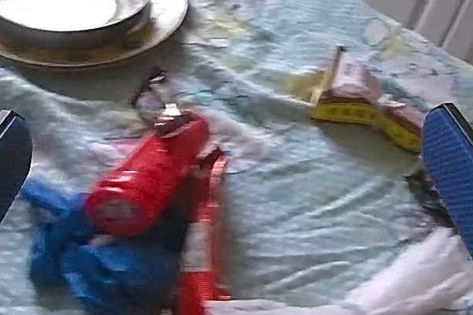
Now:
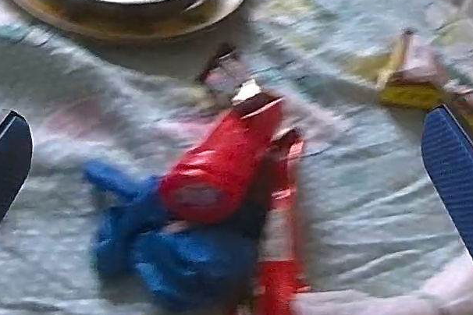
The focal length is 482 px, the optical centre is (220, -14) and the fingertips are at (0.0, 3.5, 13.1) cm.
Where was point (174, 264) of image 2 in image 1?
[97, 274]
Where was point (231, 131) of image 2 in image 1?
[154, 150]
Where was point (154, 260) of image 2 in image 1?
[80, 270]
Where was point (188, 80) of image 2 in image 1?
[122, 103]
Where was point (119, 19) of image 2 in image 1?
[57, 47]
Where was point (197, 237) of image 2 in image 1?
[119, 249]
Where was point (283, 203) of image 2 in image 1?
[204, 217]
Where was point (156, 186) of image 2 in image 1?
[82, 203]
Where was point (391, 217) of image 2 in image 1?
[319, 230]
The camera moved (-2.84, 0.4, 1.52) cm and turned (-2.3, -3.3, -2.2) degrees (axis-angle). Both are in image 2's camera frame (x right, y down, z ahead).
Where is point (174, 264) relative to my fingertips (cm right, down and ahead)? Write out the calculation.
Match in image 1: (97, 274)
Lens distortion: too large to triangulate
Depth by eye ≈ 16.7 cm
Right of the camera ≈ -1.8 cm
Down from the camera ≈ 11.0 cm
Offset = (right, down, depth) - fingertips = (-1.8, 11.0, 16.7) - (0.0, 3.5, 13.1) = (-1.8, 7.5, 3.6) cm
Between the fingers? no
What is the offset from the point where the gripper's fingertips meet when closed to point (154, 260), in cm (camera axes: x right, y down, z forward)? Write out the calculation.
Match in image 1: (80, 270)
Lens distortion: too large to triangulate
Depth by eye ≈ 17.0 cm
Right of the camera ≈ -2.6 cm
Down from the camera ≈ 11.0 cm
Offset = (right, down, depth) - fingertips = (-2.6, 11.0, 17.0) - (0.0, 3.5, 13.1) = (-2.6, 7.5, 3.9) cm
Between the fingers? no
